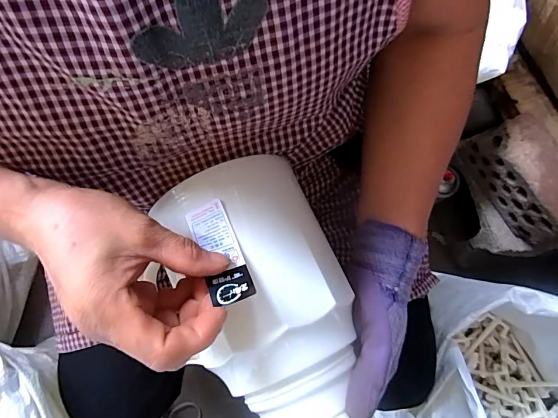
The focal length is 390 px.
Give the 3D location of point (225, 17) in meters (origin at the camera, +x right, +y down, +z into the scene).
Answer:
(-0.026, -0.094, 0.189)

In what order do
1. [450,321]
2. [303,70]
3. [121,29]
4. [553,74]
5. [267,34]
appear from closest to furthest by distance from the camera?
1. [121,29]
2. [267,34]
3. [303,70]
4. [450,321]
5. [553,74]

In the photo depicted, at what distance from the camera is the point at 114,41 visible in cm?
17.6

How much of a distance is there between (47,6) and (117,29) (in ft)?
0.105

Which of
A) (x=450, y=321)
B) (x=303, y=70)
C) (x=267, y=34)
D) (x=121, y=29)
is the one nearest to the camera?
(x=121, y=29)

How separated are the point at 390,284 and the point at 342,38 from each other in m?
0.182

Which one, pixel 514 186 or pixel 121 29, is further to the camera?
pixel 514 186

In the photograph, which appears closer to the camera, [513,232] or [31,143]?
[31,143]

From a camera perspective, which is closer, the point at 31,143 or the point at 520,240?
the point at 31,143

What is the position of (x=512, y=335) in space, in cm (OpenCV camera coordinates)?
(31.6, 17.2, 54.5)

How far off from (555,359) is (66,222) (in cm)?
56.6

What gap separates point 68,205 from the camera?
0.689 feet

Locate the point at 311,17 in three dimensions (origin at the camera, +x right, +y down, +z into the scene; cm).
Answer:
(1.6, -9.9, 20.1)

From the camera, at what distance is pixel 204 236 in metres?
0.266

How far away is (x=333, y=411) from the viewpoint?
261 millimetres

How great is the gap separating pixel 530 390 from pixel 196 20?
598 mm

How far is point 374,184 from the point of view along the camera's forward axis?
32.8cm

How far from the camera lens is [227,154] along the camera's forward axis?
29.1 cm

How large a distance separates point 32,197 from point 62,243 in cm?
4.2

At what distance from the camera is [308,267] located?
0.273 metres

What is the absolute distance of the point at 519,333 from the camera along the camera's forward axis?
52.9 cm

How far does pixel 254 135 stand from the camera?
0.930 feet

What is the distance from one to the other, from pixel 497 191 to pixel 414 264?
39.9 centimetres
